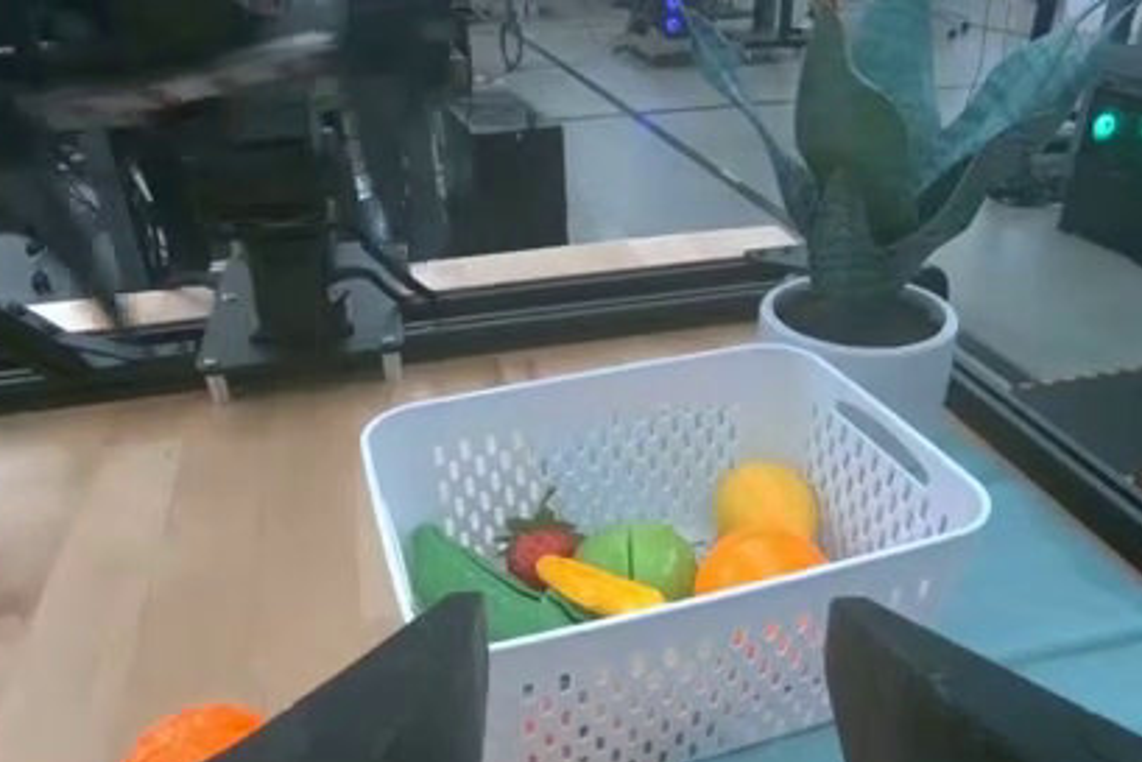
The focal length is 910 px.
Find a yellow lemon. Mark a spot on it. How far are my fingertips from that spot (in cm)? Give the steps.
Where the fingertips would meet: pixel (669, 649), depth ≈ 10.9 cm
Yellow lemon: pixel (766, 492), depth ≈ 38.4 cm
Forward = object depth - fingertip depth = 38.4 - 10.9 = 27.5 cm
Right of the fingertips ≈ 6.8 cm
Down from the fingertips ≈ -2.0 cm
Distance = √(forward² + right² + down²) = √(27.5² + 6.8² + (-2.0)²) = 28.4 cm
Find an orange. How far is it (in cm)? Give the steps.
Position in the image: (760, 554)
Opposite edges: (699, 568), (807, 541)
Size in pixels = √((807 - 699)² + (568 - 541)²) = 111 px
Physical size ≈ 4.2 cm
Depth = focal length · physical size / size in pixels = 910 · 4.2 / 111 = 34.4 cm
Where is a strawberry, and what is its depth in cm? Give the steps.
Position in the image: (537, 540)
Opposite edges: (506, 568), (568, 524)
Size in pixels = √((568 - 506)² + (568 - 524)²) = 76 px
Physical size ≈ 3.1 cm
Depth = focal length · physical size / size in pixels = 910 · 3.1 / 76 = 37.1 cm
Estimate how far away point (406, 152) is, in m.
0.290
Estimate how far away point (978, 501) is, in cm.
29.9
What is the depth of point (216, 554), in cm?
43.1
